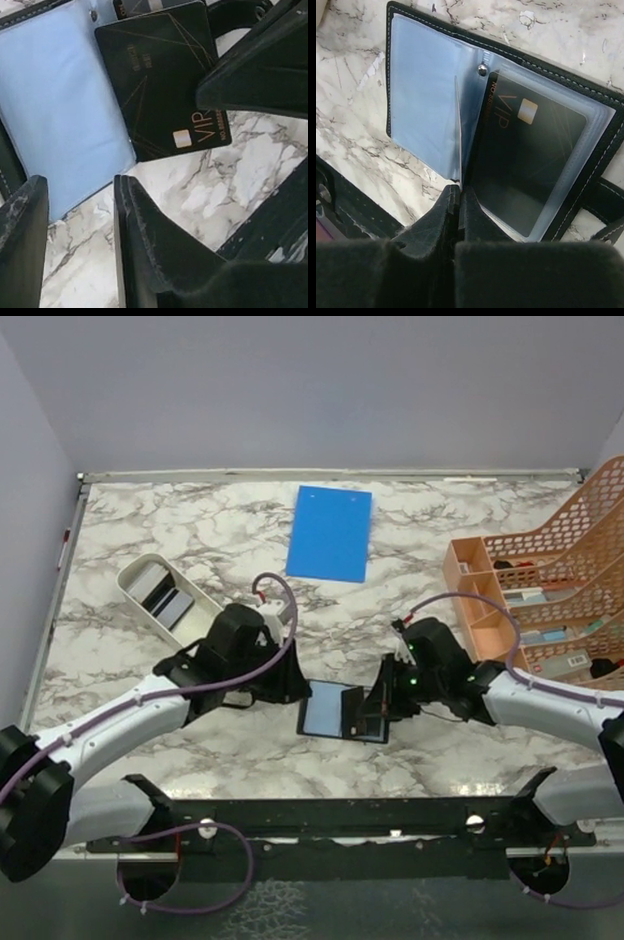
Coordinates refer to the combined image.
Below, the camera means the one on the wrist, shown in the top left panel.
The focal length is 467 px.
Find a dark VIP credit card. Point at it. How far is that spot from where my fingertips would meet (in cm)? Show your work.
Where the fingertips would meet: pixel (83, 185), depth: about 14.9 cm
Dark VIP credit card: pixel (165, 76), depth: about 24.1 cm
Ahead = object depth - fingertip depth = 24.1 - 14.9 = 9.2 cm
Right of the fingertips: about 3.8 cm
Down from the fingertips: about -4.5 cm
Straight-line distance = sqrt(ahead^2 + right^2 + down^2) = sqrt(9.2^2 + 3.8^2 + (-4.5)^2) = 10.9 cm
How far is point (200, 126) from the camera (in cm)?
25.1
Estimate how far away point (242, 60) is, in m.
0.216
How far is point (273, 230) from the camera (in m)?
0.358
